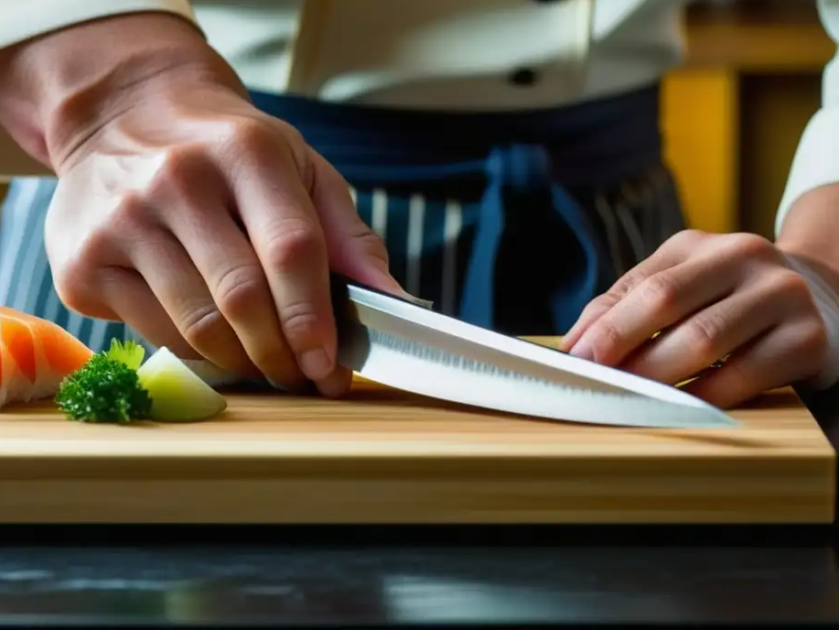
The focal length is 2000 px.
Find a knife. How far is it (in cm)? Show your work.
Location: (497, 367)
Endpoints: (337, 320), (736, 424)
Span in the image = √((736 - 337)² + (424 - 320)²) = 412 px
Real span ≈ 17.7 cm
Depth = focal length × real span / span in the image = 2000 × 17.7 / 412 = 85.9 cm
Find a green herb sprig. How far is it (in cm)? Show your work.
Location: (107, 387)
Endpoints: (63, 410), (145, 353)
Span in the image = √((145 - 63)² + (410 - 353)²) = 100 px
Real span ≈ 4.3 cm
Depth = focal length × real span / span in the image = 2000 × 4.3 / 100 = 86.0 cm
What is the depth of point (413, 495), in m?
0.787
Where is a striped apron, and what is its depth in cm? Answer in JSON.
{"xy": [447, 207], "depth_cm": 114.3}
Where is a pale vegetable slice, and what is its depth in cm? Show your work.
Location: (177, 390)
Endpoints: (143, 364), (213, 417)
Span in the image = √((213 - 143)² + (417 - 364)²) = 88 px
Real span ≈ 3.7 cm
Depth = focal length × real span / span in the image = 2000 × 3.7 / 88 = 84.1 cm
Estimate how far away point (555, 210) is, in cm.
113.3
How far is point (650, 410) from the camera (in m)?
0.814
